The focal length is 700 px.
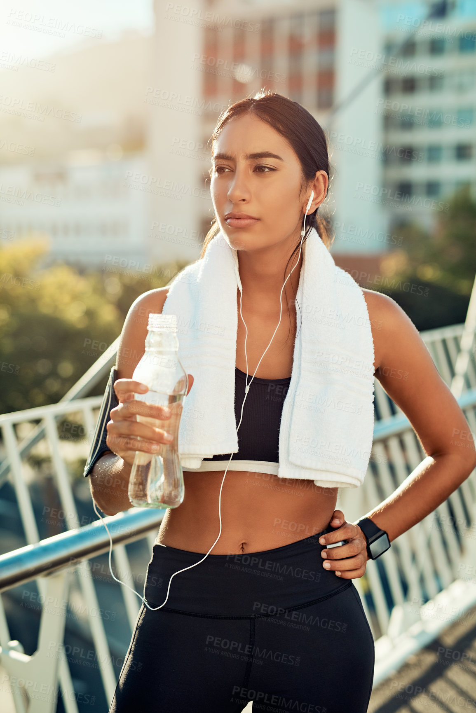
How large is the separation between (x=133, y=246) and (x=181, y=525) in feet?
242

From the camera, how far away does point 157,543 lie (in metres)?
1.54

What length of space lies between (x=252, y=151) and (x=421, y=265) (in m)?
35.4

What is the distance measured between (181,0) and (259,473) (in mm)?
64981

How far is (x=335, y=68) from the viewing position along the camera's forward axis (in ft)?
178

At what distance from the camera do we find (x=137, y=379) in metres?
1.36

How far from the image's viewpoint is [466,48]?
5847 cm

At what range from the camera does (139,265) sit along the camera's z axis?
217 ft

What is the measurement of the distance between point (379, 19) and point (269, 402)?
203 ft

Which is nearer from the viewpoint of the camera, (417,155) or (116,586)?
(116,586)

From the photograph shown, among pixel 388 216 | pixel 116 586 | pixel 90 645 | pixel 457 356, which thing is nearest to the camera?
pixel 457 356

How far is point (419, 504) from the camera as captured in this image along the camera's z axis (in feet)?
5.93

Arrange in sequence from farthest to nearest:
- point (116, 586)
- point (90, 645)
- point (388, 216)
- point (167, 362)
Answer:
point (388, 216)
point (116, 586)
point (90, 645)
point (167, 362)

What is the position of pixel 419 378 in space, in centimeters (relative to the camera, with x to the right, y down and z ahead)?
(45, 6, 173)

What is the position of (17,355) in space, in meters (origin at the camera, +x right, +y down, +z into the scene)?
(-5.23, -0.03, 16.53)

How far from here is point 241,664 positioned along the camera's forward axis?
4.67 feet

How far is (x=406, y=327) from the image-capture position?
1.72 meters

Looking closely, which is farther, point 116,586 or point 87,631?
point 116,586

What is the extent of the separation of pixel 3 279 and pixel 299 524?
1946 cm

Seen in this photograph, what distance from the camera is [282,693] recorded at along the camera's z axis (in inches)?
56.7

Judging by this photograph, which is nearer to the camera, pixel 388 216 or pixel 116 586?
pixel 116 586

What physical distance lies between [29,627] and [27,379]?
6130 millimetres

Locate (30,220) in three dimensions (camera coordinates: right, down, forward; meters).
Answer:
(-23.59, -15.49, 79.12)
